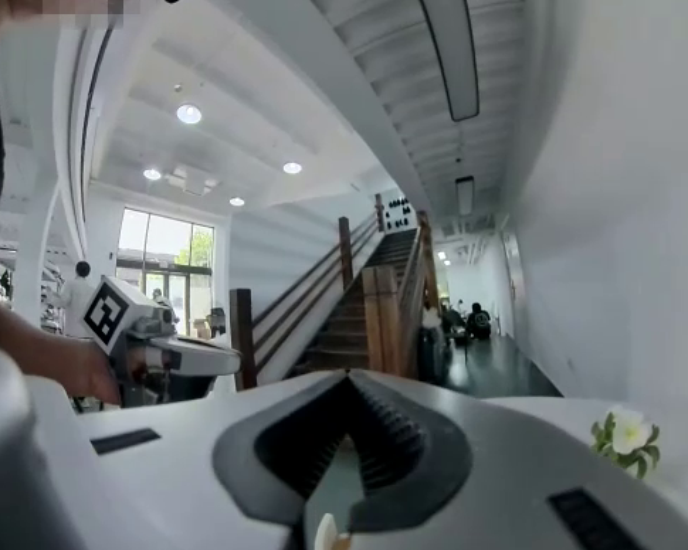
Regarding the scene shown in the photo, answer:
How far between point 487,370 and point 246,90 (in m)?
6.546

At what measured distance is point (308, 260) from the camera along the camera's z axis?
9.562ft

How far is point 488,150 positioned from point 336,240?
8.563 feet

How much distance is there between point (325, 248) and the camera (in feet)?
10.836

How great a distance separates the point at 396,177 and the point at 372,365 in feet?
6.426

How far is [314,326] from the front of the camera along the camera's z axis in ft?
8.936

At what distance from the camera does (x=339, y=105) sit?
120.2 centimetres

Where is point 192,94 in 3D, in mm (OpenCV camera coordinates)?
(-3174, -3657, 3025)

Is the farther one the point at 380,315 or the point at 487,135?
the point at 487,135

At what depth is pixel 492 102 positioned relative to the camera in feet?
4.174

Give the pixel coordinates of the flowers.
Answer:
(627, 438)

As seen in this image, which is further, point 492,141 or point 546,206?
point 492,141

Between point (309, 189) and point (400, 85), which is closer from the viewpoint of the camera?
point (400, 85)

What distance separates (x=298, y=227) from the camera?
112.45 inches

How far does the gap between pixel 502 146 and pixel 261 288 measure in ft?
10.194

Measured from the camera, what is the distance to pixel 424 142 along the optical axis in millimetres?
1878

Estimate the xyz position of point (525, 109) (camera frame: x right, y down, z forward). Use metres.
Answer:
(1.466, -1.332, 1.112)

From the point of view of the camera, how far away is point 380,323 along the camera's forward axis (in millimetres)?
1126
